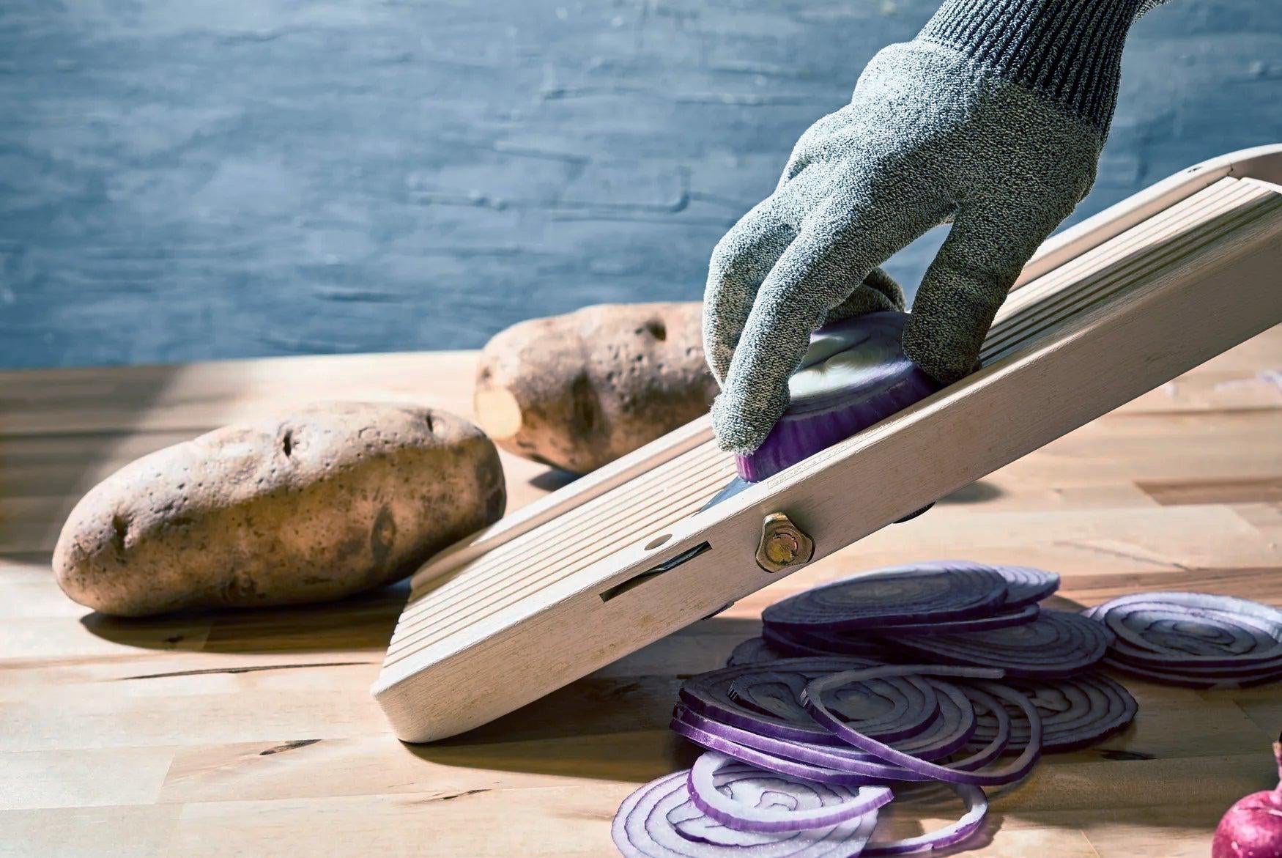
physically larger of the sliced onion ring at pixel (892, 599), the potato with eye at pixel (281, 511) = The potato with eye
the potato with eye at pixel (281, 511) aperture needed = 2.2 inches
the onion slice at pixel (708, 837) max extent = 2.4 inches
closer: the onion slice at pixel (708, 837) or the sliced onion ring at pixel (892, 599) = The onion slice
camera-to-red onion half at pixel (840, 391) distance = 21.7 inches
